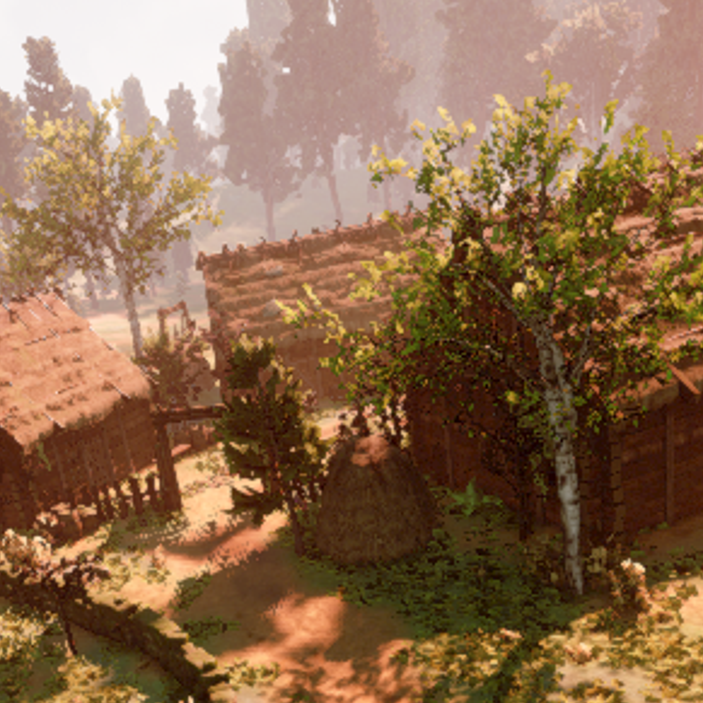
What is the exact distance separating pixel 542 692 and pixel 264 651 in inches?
243

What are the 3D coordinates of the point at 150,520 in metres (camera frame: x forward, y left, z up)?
(25.48, 6.93, -5.84)

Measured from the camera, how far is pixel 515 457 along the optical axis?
65.5 feet

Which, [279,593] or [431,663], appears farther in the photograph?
[279,593]

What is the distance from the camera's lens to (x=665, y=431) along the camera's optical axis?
65.2ft

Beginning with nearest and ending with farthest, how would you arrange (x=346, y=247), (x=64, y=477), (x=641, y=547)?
(x=641, y=547)
(x=64, y=477)
(x=346, y=247)

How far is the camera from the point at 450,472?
81.2 ft

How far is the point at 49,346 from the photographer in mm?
30454

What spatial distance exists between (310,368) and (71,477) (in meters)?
15.3

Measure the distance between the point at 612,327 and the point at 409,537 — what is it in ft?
27.1

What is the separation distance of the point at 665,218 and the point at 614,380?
4.16 meters

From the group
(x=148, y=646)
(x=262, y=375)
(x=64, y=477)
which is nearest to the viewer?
(x=148, y=646)

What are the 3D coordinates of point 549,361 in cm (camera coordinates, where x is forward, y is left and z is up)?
(1673, -376, -37)

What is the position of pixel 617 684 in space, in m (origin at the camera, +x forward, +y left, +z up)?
(14.18, -4.70, -6.06)

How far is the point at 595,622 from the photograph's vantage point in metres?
16.3

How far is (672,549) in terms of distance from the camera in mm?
18797

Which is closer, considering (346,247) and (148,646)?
(148,646)

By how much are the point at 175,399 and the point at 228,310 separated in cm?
552

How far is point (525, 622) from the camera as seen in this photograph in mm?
16690

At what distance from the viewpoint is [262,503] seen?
1983 centimetres

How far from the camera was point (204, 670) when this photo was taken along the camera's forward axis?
14218 mm

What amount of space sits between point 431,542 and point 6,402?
1612 centimetres
